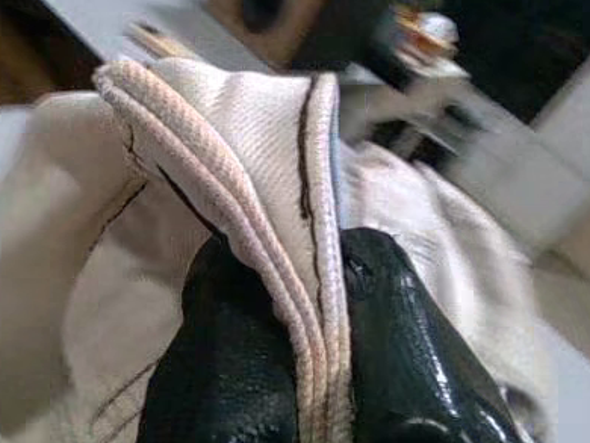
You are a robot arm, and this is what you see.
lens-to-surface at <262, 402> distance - 5.8 cm
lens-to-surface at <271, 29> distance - 102.7 cm
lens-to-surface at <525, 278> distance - 68.7 cm
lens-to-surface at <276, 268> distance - 6.5 cm
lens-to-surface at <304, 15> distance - 99.1 cm
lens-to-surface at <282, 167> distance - 7.1 cm
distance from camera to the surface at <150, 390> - 6.2 cm
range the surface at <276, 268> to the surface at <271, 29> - 101.7 cm
